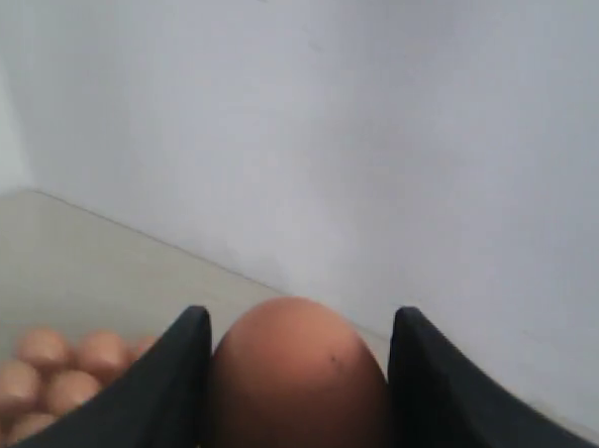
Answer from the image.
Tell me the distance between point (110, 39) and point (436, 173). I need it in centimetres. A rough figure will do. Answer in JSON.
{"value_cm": 43}
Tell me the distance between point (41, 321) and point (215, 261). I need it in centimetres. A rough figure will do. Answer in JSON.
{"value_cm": 21}
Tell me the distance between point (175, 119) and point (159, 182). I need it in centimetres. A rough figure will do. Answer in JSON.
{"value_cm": 11}
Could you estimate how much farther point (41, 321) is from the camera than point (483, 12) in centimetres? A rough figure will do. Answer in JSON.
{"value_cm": 20}
